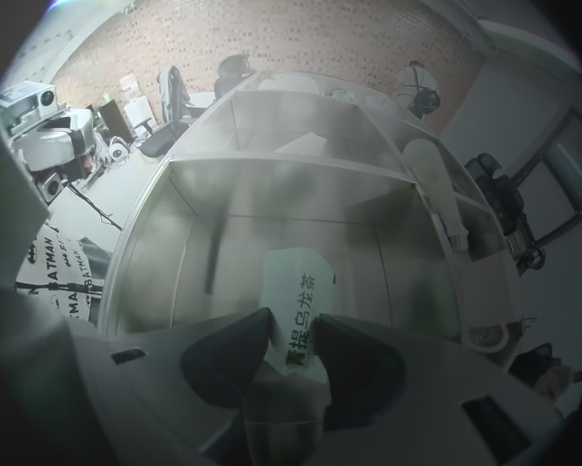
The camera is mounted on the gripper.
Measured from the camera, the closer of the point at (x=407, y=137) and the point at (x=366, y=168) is the point at (x=366, y=168).
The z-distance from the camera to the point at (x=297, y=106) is 0.223m.
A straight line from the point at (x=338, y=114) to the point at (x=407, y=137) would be 0.160m long.
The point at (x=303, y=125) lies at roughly 0.256m from the camera.
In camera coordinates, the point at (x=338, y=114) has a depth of 0.227m.
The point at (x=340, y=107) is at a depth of 0.215m.
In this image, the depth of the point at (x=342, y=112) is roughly 0.223m.
